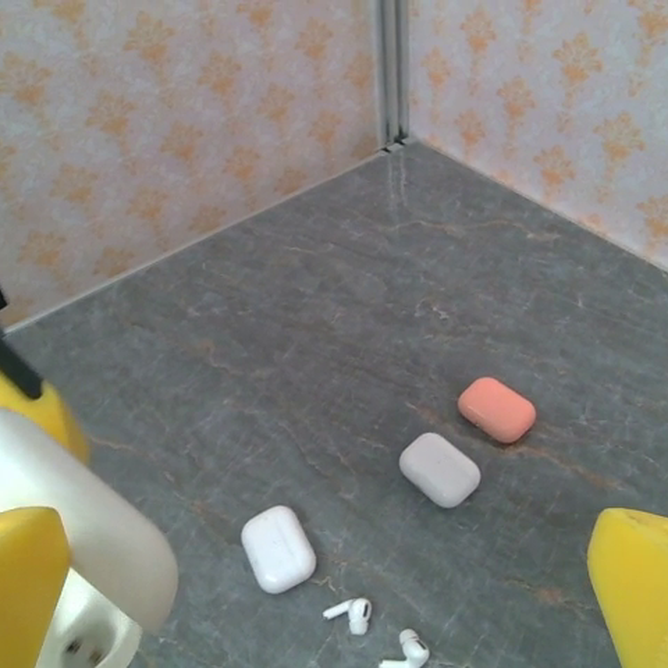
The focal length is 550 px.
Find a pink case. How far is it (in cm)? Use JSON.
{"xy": [491, 404], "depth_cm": 45.4}
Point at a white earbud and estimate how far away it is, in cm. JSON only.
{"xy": [358, 608], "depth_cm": 36.4}
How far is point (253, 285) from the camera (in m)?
0.63
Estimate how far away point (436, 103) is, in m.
0.78
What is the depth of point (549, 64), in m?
0.60
